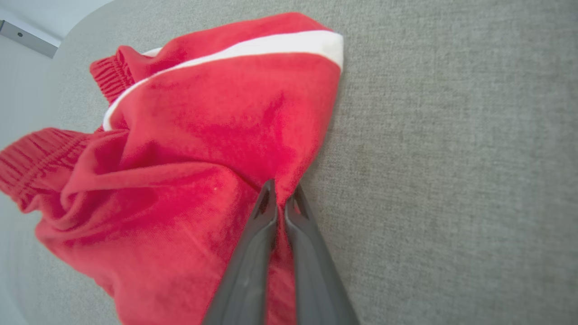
Operator: Which of these two is further from the camera: the point at x=46, y=97, the red garment @ x=202, y=135? Reply in plain English.
Robot: My answer is the point at x=46, y=97.
Operator: What is the distance between the camera and the point at x=339, y=90? Reply in plain English.
Robot: 10.7 centimetres from the camera.
Operator: camera to the point at x=292, y=169 distance pls
Reply in plain English.
Robot: The depth is 9.5 centimetres.
